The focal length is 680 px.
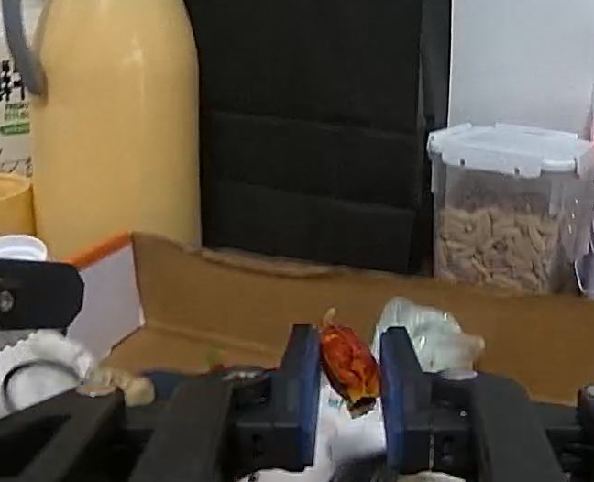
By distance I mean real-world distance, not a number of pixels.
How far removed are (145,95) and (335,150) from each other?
0.544 feet

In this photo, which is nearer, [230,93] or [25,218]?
[25,218]

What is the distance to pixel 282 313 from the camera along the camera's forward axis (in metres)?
0.430

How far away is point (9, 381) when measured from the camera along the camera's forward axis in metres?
0.294

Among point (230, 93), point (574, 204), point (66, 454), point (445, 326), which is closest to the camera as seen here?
point (66, 454)

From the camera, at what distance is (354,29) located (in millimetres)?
527

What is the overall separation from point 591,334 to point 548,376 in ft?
0.123

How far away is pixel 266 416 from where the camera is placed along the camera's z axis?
0.313 feet

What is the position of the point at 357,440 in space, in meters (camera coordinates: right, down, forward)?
(0.022, 0.075, 0.248)

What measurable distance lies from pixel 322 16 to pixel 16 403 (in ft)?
1.276

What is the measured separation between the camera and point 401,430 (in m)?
0.093

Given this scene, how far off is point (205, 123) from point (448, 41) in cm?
23.0

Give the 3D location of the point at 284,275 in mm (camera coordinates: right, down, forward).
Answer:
(-8, 21, 420)

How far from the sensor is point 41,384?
12.06 inches

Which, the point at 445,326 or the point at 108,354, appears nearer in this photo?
the point at 445,326

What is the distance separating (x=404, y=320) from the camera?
0.365 metres

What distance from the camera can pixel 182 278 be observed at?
0.450 meters
